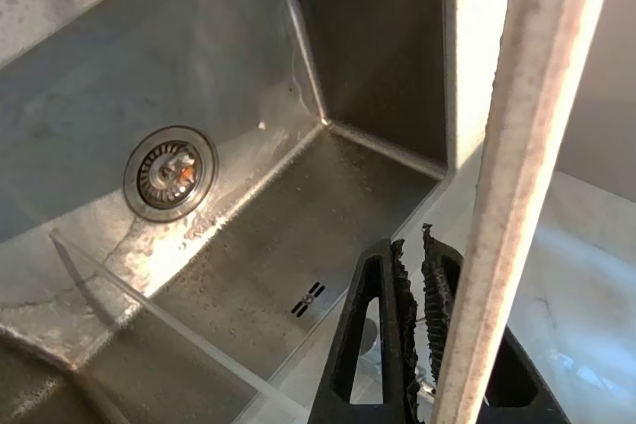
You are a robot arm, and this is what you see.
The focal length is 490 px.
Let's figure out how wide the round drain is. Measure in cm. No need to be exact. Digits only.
12
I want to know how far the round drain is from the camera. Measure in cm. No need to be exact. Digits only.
56
